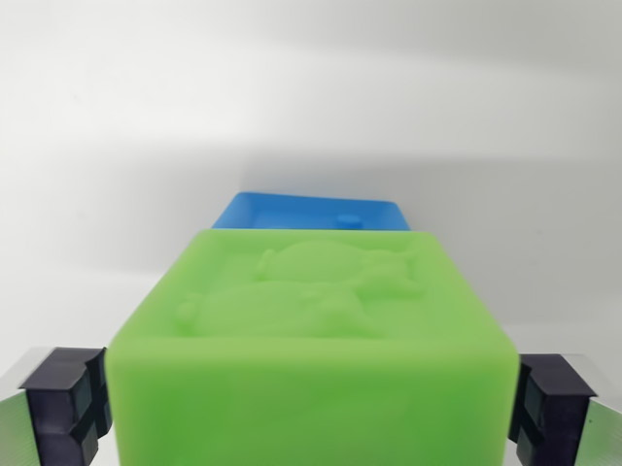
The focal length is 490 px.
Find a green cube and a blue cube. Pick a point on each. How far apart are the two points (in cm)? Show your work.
Green cube: at (314, 374), depth ≈ 6.6 cm
Blue cube: at (251, 209), depth ≈ 14.6 cm
Difference in the image plane ≈ 3.3 cm
Depth difference = 14.6 - 6.6 = 8.0 cm
Straight-line distance = √(difference in the image plane² + depth difference²) = √(3.3² + 8.0²) = 8.7 cm
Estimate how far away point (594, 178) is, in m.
0.16
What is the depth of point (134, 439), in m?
0.07
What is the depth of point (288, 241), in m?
0.10
